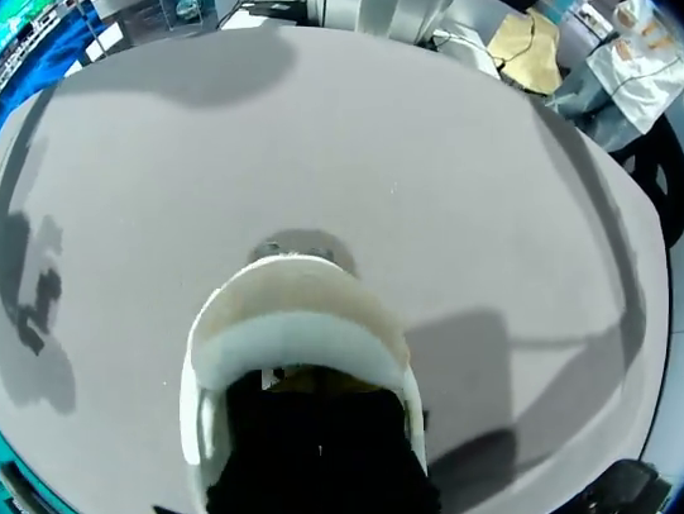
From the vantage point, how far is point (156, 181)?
161 millimetres

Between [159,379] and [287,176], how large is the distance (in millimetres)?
163

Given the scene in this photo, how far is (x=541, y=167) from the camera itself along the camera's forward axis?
0.212 m

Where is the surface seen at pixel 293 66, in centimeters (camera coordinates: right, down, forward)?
(-4.3, -17.6, 19.9)

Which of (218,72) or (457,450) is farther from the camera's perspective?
(218,72)

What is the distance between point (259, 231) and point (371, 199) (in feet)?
0.249

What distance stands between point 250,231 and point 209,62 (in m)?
0.199

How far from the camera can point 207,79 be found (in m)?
0.187

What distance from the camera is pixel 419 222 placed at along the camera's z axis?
0.178m

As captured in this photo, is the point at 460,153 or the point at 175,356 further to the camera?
the point at 460,153

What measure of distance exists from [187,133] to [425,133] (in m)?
0.193

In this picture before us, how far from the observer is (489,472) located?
14.2 cm

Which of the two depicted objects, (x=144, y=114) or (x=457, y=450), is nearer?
(x=457, y=450)

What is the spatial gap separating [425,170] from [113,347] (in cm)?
26.7

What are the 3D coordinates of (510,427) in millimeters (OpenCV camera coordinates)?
(139, 136, 153)

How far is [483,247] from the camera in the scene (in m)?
0.181

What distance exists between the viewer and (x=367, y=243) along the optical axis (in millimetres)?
170

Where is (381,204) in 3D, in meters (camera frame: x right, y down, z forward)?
(0.026, -0.035, 0.177)

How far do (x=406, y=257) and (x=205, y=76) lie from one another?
0.244 metres

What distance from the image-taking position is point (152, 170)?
16.3 centimetres

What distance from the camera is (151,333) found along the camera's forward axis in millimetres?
140
